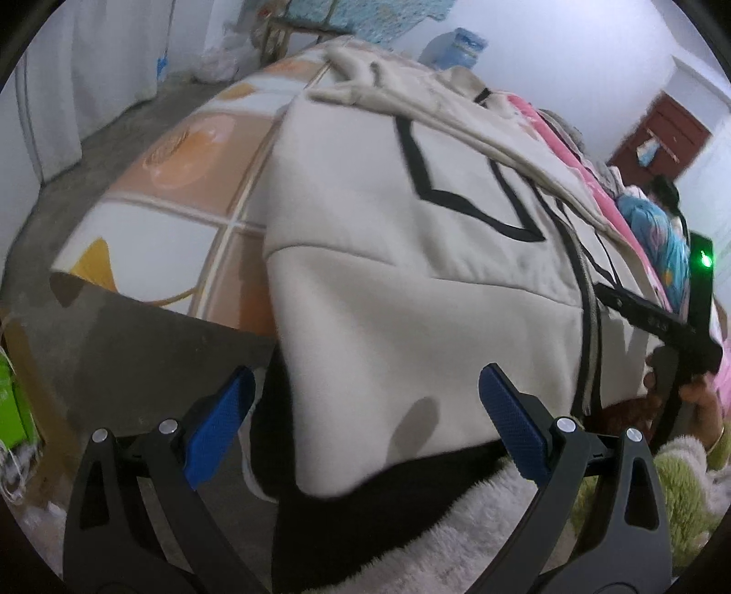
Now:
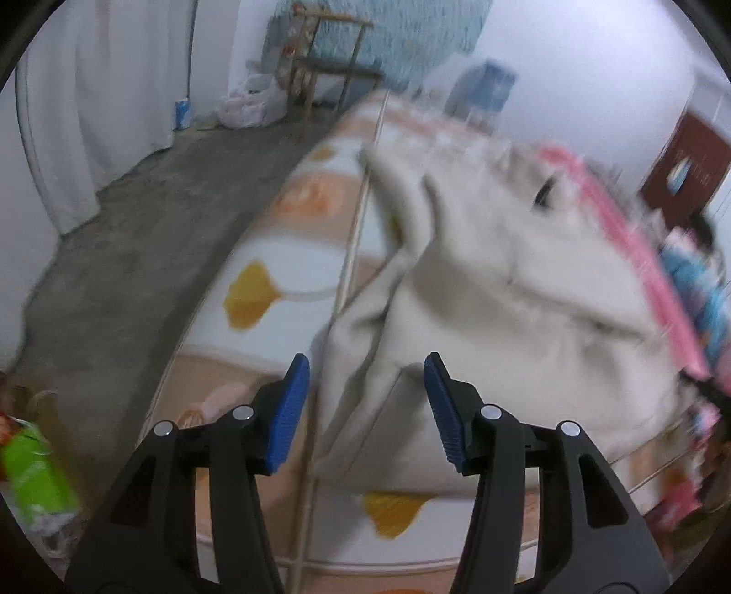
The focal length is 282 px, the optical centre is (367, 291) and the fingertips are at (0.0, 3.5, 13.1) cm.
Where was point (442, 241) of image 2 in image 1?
[379, 82]
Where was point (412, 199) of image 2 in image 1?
[360, 67]
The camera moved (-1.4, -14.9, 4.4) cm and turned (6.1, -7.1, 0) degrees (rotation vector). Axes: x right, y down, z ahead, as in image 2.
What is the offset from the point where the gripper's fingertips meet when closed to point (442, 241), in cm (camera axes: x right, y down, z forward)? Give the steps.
In image 1: (379, 82)
Lens distortion: too large to triangulate
Depth by eye ≈ 20.0 cm
Right of the camera ≈ 5.5 cm
Down from the camera ≈ -3.6 cm
From the fingertips = (right, down, depth) - fingertips = (5.5, -3.6, 20.0) - (0.0, 3.5, 13.1) = (5.5, -7.1, 6.9) cm
Between the fingers? no
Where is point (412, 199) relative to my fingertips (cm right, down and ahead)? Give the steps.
In image 1: (360, 67)
Lens distortion: too large to triangulate
Depth by eye ≈ 22.4 cm
Right of the camera ≈ 3.8 cm
Down from the camera ≈ -7.7 cm
From the fingertips = (right, down, depth) - fingertips = (3.8, -7.7, 22.4) - (0.0, 3.5, 13.1) = (3.8, -11.2, 9.3) cm
Between the fingers? no
